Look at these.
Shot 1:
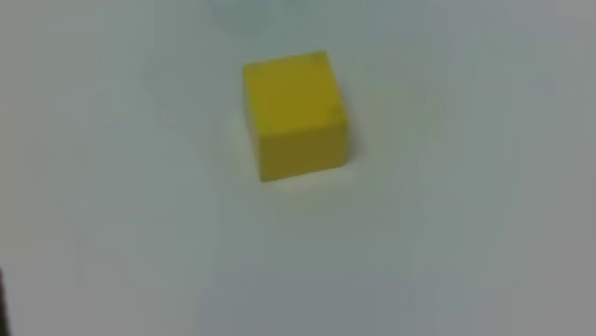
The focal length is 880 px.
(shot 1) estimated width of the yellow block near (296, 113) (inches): 1.7
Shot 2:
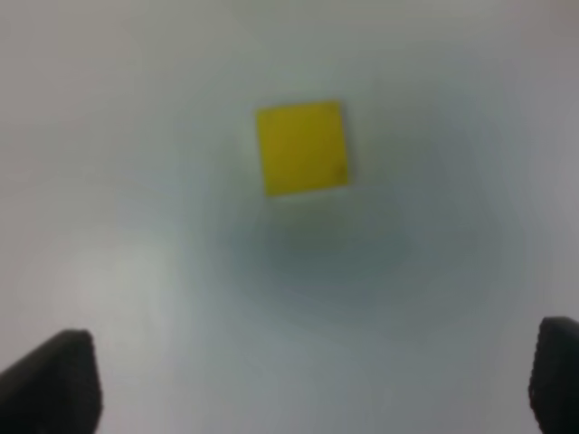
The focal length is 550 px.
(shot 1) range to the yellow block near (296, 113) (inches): 15.6
